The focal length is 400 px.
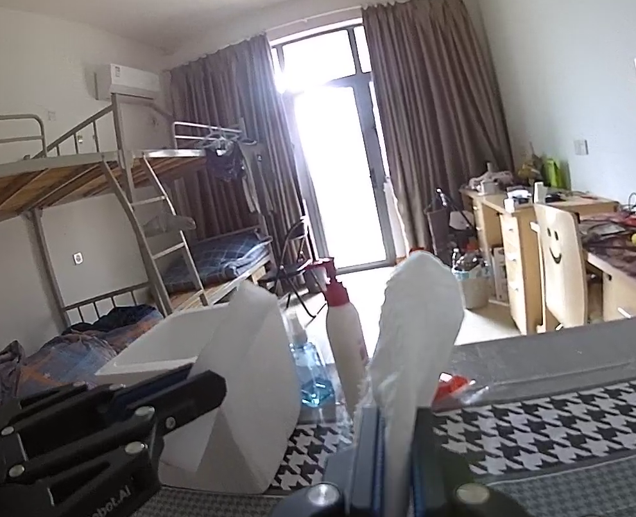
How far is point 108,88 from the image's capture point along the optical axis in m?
2.95

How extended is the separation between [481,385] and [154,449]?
42.3 cm

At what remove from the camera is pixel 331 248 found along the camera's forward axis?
4.20 meters

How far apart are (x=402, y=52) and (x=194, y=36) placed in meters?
2.31

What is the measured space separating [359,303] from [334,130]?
6.132ft

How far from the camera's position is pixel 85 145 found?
8.958ft

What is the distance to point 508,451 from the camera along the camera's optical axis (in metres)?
0.32

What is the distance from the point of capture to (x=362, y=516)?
6.3 cm

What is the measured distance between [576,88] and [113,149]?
3.50 metres

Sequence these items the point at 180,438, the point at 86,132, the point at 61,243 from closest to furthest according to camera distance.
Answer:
the point at 180,438 < the point at 61,243 < the point at 86,132

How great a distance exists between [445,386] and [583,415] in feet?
0.54

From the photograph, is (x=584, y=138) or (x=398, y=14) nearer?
(x=584, y=138)

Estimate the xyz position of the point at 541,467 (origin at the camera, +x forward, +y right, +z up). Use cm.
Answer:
(28.0, 20.1, -19.0)

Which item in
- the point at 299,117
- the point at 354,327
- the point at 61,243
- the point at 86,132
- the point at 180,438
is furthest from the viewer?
the point at 299,117

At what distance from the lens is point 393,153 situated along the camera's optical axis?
3678 millimetres

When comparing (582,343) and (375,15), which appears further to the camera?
(375,15)

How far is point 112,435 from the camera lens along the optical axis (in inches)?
4.80

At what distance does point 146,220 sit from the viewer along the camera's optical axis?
216.5 centimetres

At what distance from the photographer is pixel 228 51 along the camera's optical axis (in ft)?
12.44

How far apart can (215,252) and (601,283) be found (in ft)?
10.88

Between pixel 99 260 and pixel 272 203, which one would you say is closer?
pixel 99 260

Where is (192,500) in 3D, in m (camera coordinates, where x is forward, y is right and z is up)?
(0.364, -0.154, -0.258)

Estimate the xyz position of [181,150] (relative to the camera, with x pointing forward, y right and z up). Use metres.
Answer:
(2.599, -0.981, 0.772)
